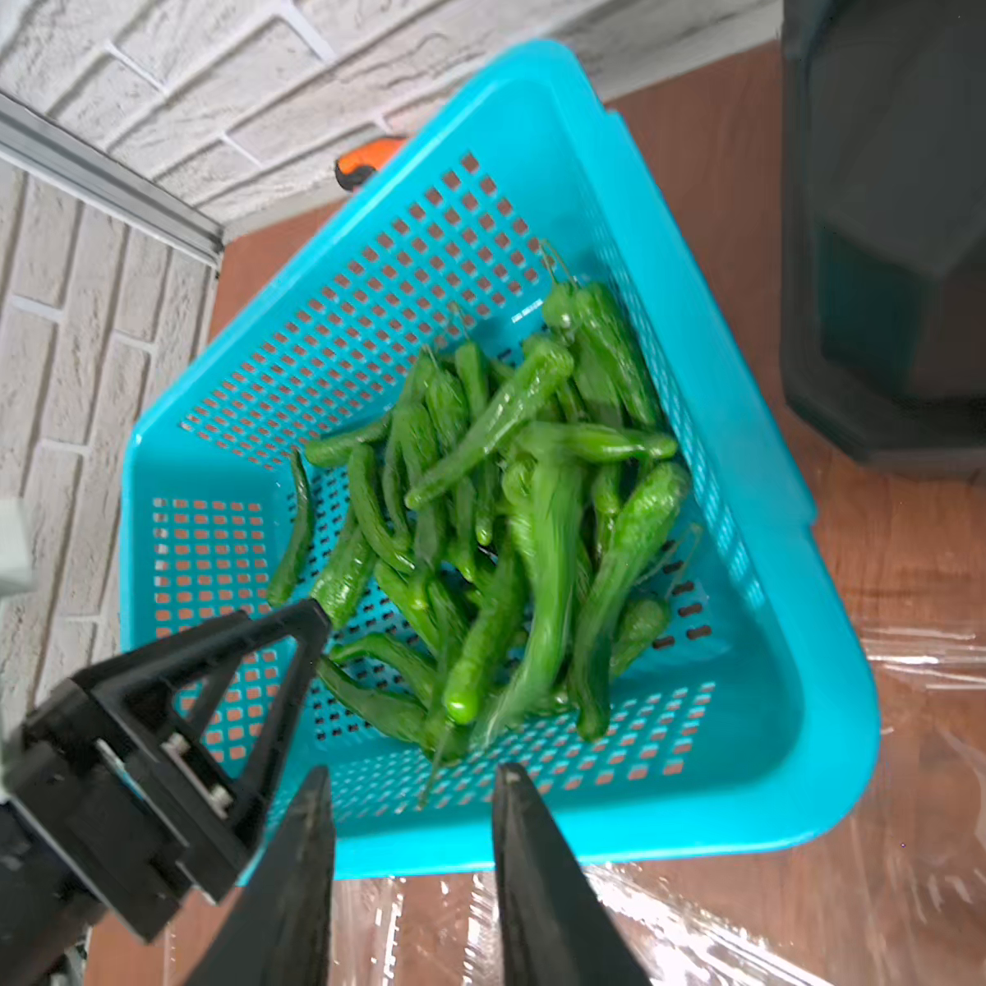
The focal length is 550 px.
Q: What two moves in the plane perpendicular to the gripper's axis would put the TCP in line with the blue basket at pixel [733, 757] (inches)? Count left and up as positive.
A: [-3.2, -1.5]
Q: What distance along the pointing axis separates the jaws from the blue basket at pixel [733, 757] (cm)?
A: 4.1
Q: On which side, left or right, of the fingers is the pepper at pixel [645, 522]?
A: right
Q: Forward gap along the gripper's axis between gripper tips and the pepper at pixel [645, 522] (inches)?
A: 5.1
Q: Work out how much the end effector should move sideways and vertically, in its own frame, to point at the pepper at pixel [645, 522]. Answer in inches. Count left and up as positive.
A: [-3.3, -0.8]
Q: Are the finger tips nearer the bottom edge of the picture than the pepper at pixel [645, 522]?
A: yes
